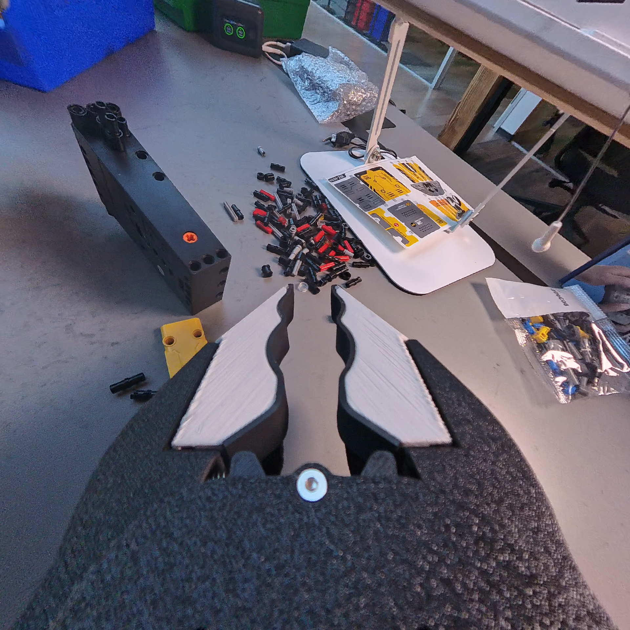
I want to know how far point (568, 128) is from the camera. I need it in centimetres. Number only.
299.7
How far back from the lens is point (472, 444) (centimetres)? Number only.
6.3
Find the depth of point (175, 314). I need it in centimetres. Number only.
17.8
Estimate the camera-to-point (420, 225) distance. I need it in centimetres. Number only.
28.7
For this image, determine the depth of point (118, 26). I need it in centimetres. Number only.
32.6
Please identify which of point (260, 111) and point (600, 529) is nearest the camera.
point (600, 529)
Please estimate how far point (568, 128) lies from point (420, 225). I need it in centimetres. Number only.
436.2
